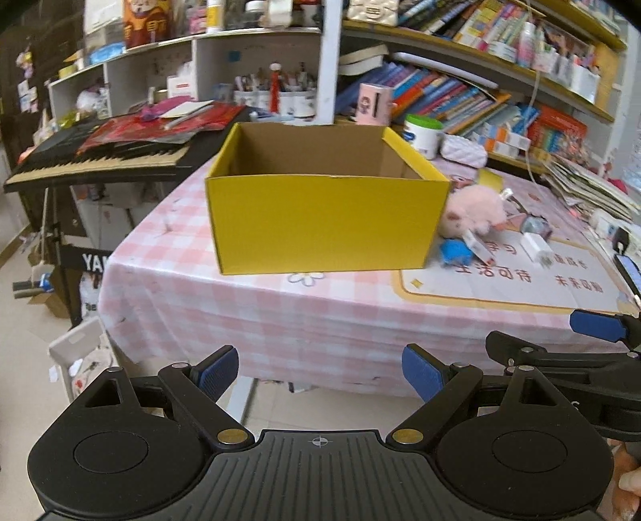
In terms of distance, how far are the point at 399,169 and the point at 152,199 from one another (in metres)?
0.997

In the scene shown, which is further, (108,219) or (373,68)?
(108,219)

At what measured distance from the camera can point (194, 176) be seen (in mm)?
506

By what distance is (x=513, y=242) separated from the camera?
0.424 meters

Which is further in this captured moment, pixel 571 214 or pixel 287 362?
pixel 571 214

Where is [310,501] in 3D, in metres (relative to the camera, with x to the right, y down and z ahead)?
(-0.002, 0.039, 0.042)

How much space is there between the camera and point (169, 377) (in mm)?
84

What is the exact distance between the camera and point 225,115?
64.2cm

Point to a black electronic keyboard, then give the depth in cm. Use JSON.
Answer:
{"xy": [100, 158], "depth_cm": 57.5}

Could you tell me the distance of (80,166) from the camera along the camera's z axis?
55.6 cm

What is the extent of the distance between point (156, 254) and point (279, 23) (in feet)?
1.975

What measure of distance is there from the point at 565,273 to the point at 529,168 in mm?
508

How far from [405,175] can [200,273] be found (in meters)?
0.284

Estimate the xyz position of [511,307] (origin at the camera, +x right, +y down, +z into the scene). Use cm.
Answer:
(23.3, 3.7, 31.2)

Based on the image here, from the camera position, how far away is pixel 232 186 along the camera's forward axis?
0.810 feet

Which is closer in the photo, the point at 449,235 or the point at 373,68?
the point at 449,235

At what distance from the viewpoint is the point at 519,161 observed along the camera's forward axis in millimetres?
706

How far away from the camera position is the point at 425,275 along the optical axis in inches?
13.45

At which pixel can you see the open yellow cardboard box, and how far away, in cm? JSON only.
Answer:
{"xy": [325, 217], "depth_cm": 28.1}
